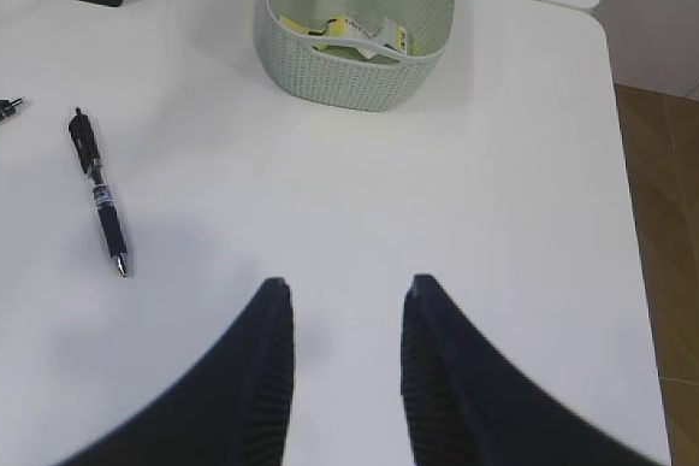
Laterally, the pen at (80, 127) lies away from the gripper tips by one hundred ninety-eight millimetres left.
The distance from the camera to the pen at (80, 127) is four hundred fifty-seven millimetres.
